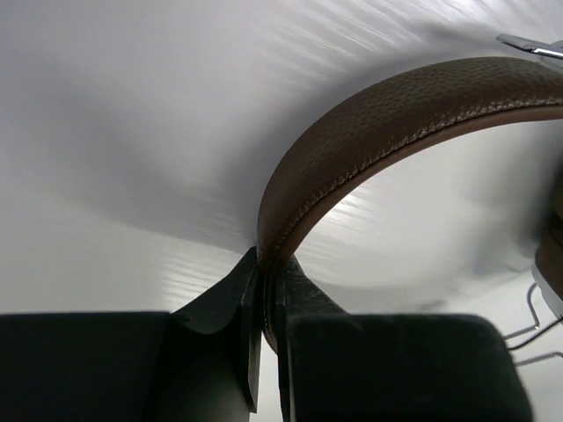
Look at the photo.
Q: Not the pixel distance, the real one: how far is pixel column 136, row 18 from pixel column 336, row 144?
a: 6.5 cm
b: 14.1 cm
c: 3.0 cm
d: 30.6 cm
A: a
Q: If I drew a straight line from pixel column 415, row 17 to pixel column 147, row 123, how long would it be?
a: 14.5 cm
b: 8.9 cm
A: b
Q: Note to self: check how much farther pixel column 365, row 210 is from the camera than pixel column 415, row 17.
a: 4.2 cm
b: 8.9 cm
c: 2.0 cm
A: a
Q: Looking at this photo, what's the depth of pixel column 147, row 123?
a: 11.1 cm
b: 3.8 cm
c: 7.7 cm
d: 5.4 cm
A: a
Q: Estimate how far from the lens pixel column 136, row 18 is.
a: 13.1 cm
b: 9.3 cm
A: b
